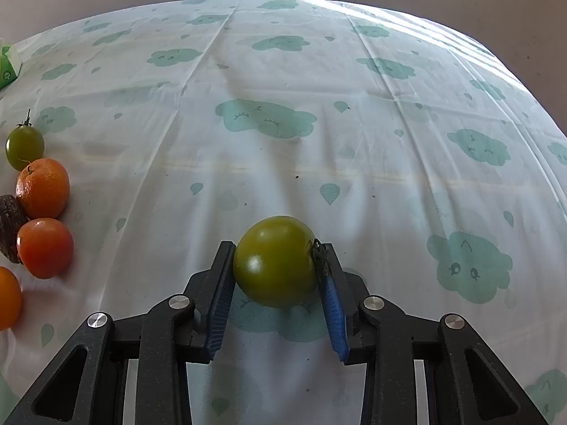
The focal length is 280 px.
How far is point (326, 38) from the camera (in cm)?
30.2
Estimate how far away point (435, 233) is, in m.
0.138
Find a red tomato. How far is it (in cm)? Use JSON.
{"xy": [45, 242], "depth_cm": 9.9}
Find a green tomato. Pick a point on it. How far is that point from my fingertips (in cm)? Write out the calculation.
Where the fingertips would meet: pixel (277, 254), depth ~ 12.9 cm
Green tomato: pixel (274, 272), depth ~ 9.5 cm
Forward = object depth - fingertip depth = 9.5 - 12.9 = -3.4 cm
Right of the fingertips ~ -0.1 cm
Down from the fingertips ~ -0.3 cm
Straight-line distance = sqrt(forward**2 + right**2 + down**2) = sqrt((-3.4)**2 + (-0.1)**2 + (-0.3)**2) = 3.4 cm
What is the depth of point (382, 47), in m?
0.301
